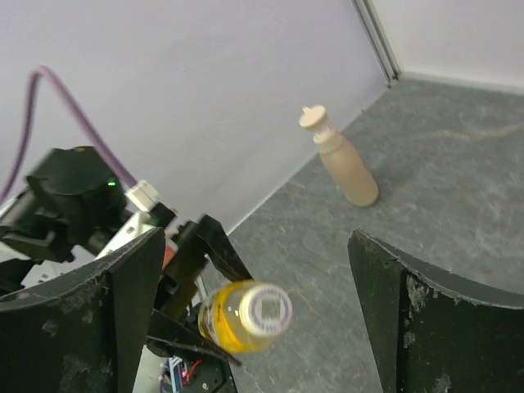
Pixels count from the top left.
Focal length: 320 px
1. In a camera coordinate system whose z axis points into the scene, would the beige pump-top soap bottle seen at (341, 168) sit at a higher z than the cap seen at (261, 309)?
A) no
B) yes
B)
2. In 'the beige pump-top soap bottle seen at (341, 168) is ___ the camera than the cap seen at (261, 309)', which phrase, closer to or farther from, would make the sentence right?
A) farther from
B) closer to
A)
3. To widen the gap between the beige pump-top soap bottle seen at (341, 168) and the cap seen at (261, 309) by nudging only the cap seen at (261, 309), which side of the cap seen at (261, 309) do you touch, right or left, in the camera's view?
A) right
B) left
A)
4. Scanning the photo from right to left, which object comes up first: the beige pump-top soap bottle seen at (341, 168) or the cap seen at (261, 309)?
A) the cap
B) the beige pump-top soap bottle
B)
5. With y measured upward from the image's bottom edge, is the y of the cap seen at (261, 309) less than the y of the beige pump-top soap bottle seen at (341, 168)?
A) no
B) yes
B)
